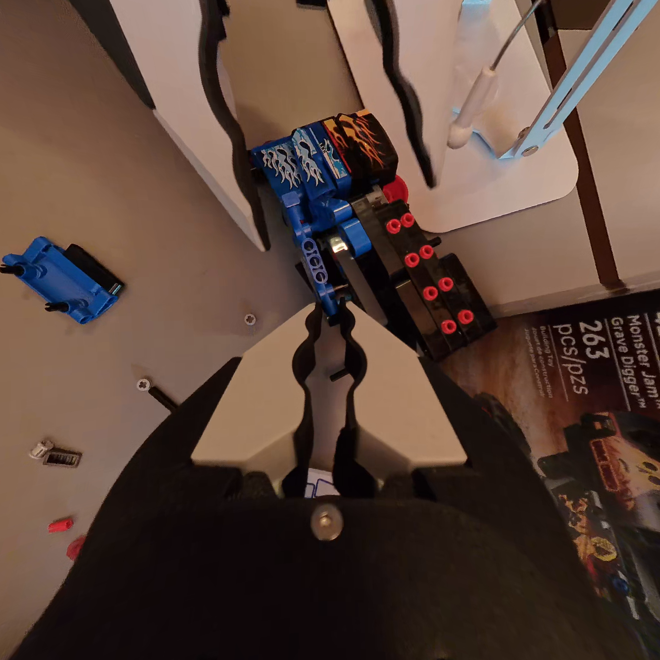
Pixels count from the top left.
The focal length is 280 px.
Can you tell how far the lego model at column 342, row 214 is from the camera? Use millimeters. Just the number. 128
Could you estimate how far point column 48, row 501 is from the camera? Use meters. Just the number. 0.164
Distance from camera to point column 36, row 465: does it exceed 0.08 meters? Yes
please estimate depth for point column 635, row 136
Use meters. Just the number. 0.255
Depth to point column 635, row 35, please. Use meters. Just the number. 0.267
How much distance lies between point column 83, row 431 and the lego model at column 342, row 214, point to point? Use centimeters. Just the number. 20.0
